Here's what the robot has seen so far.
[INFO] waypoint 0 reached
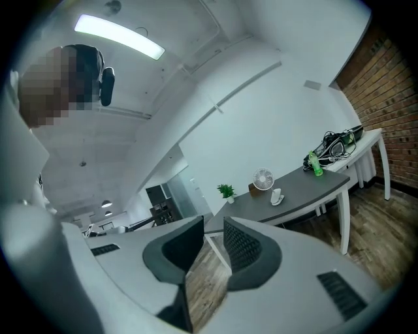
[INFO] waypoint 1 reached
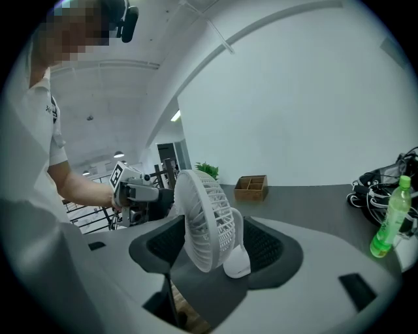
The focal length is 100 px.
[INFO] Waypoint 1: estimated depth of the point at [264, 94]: 0.57 metres
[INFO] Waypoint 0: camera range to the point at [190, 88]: 1.60 metres
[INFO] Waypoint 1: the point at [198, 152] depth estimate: 1.25 metres
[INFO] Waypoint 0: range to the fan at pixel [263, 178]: 0.61 metres
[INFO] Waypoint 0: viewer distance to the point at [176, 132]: 1.86 metres
